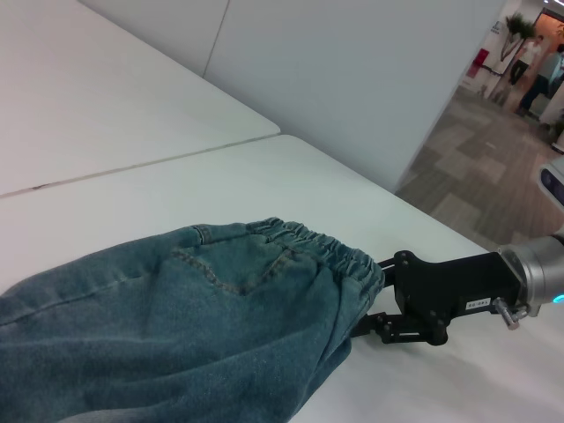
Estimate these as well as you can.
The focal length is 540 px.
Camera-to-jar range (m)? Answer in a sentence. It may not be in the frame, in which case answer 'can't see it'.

can't see it

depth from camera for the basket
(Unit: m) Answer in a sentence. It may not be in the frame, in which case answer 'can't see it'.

can't see it

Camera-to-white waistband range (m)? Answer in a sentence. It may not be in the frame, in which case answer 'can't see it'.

can't see it

Which one is deeper in the image, the waistband or pixel (296,330)? Answer in a sentence. It may not be in the frame, in which case answer 'can't see it'.

Of the pair pixel (296,330) and the waistband, the one farther out is the waistband.

